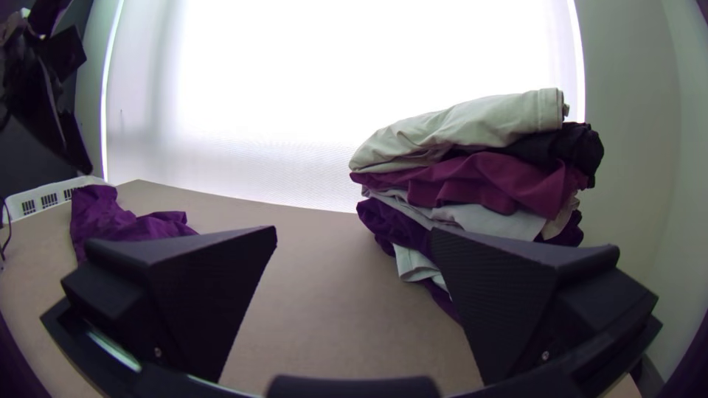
Operator: What's the camera's distance to pixel (515, 95)?
Robot: 21.2cm
Operator: Range to pixel (384, 185)?
Robot: 37.1cm
Operator: Which one is farther, camera-wise: pixel (516, 200) or pixel (194, 97)?
Robot: pixel (194, 97)
Operator: what is distance of pixel (175, 63) to the camera
Robot: 65.8cm
Operator: I need to know which of pixel (171, 168) and pixel (214, 245) is farther from the camera.
Robot: pixel (171, 168)
Operator: Between pixel (175, 63) and pixel (214, 245), what's the distance?
Robot: 91.5cm
